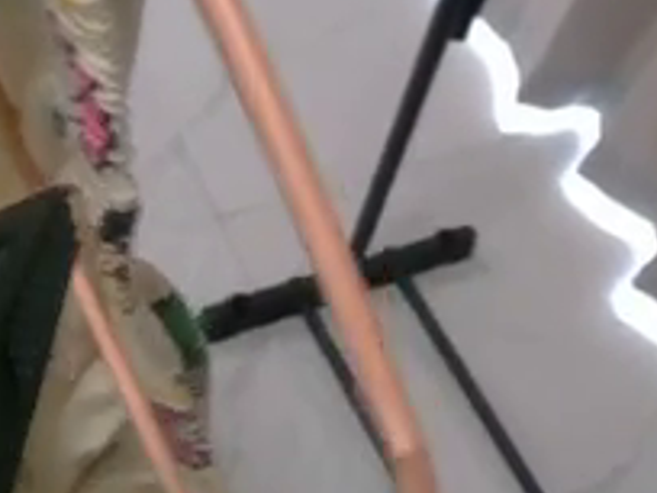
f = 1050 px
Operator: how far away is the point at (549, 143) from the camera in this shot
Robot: 5.1 feet
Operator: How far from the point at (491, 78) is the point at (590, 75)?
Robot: 0.5 feet
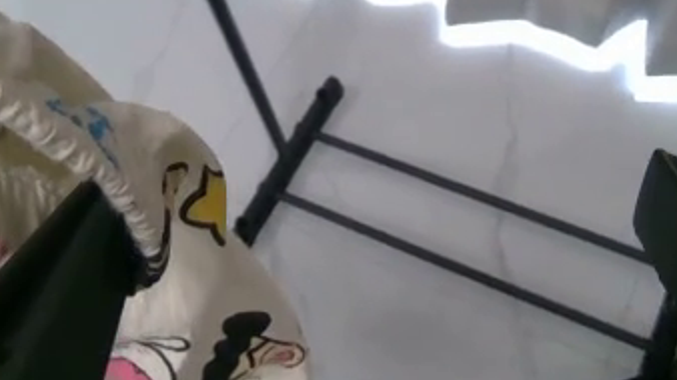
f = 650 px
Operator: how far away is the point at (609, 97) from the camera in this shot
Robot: 3.9 feet
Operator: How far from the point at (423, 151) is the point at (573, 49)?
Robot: 1.2 feet
